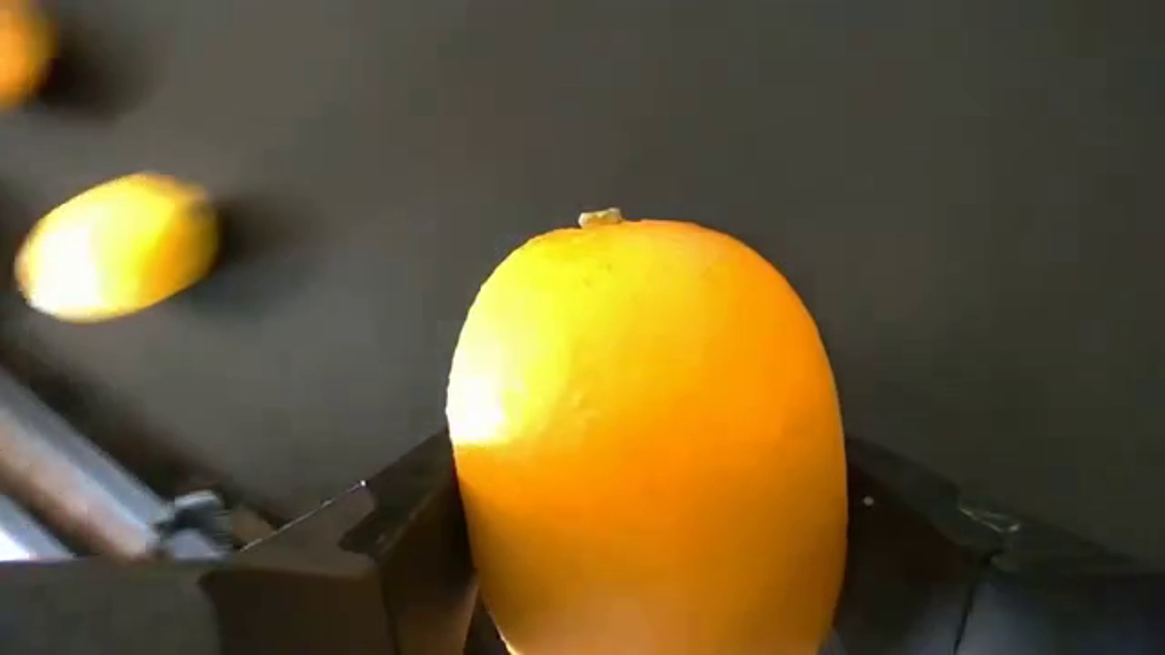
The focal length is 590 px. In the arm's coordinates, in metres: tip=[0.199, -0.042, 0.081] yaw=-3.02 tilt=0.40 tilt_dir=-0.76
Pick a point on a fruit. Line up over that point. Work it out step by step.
Fruit: pixel (647, 437)
Where the gripper would land: (641, 436)
Error right in the image ≈ 0.008 m
Error up in the image ≈ 0.010 m
Image right, in the arm's axes = (cos(yaw), sin(yaw)) = (cos(-3.02), sin(-3.02)) = (-0.993, -0.121)
Image up, in the arm's axes = (-sin(yaw), cos(yaw)) = (0.121, -0.993)
Move = error right * image right + error up * image up = 0.008 * (-0.993, -0.121) + 0.010 * (0.121, -0.993) = (-0.007, -0.011) m
New position = tip + move = (0.199, -0.042) + (-0.007, -0.011) = (0.192, -0.053) m
Length of the move = sqrt((-0.007)^2 + (-0.011)^2) = 0.013 m
Lined up before the move (within 0.02 m)? 0.013 < 0.02, so yes
